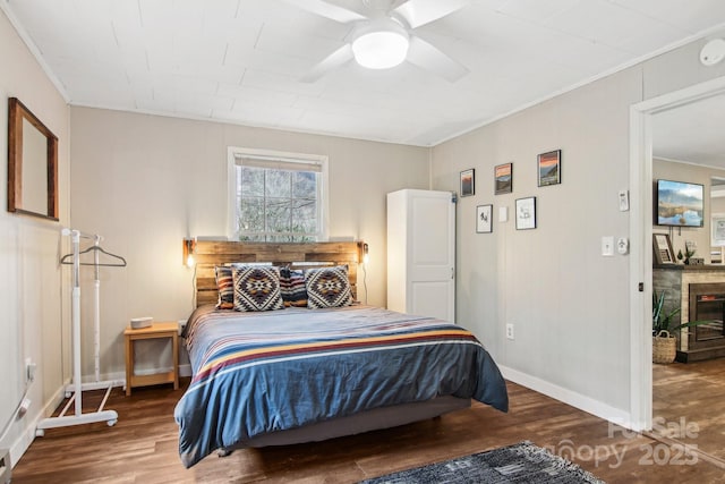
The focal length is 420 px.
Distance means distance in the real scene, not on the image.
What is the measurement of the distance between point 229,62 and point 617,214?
285cm

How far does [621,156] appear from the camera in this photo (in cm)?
289

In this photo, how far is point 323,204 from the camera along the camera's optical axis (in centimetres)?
454

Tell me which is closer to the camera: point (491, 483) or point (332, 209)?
point (491, 483)

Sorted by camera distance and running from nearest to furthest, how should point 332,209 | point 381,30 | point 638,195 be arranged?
point 381,30, point 638,195, point 332,209

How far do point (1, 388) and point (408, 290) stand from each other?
10.5 ft

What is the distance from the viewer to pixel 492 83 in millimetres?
3199

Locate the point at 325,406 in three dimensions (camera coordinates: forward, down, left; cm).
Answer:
(229, 89, 20)

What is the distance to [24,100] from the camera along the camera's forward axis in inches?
101

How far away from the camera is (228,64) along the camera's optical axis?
2.88m

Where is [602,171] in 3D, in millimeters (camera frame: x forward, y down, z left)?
(3021, -502, -1713)

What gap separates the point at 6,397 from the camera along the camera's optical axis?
7.32 feet

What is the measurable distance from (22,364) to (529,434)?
3120 millimetres

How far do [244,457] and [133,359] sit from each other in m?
1.84

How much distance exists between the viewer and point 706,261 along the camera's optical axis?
5.65 metres

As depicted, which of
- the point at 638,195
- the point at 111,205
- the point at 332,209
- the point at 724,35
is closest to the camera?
the point at 724,35

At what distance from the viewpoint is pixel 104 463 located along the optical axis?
2359 mm

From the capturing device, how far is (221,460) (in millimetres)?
2389

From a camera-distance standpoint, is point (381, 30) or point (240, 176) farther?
point (240, 176)

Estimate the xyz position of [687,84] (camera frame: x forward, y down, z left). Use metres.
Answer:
(2.52, -0.94, -1.93)

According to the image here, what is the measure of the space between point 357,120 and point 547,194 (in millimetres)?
1873

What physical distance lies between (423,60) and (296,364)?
5.92 ft

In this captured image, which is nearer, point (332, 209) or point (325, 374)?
point (325, 374)
